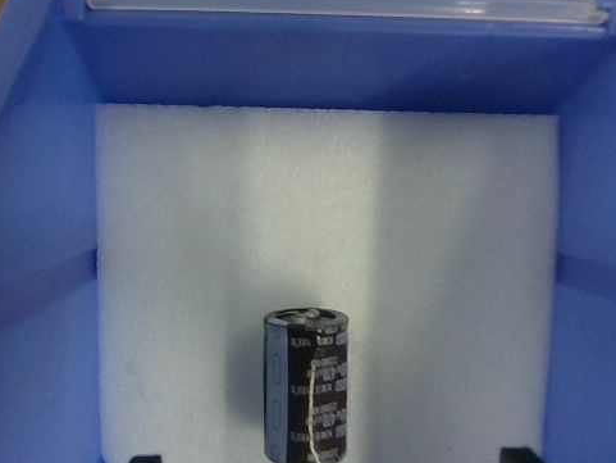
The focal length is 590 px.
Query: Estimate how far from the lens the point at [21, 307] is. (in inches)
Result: Approximately 6in.
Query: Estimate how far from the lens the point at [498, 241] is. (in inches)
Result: Approximately 9in.
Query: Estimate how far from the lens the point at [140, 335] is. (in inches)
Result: Approximately 9in.
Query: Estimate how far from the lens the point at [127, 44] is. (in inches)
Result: Approximately 7in.
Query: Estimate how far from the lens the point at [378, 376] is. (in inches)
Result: Approximately 9in.
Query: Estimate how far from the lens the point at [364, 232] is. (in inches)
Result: Approximately 9in.
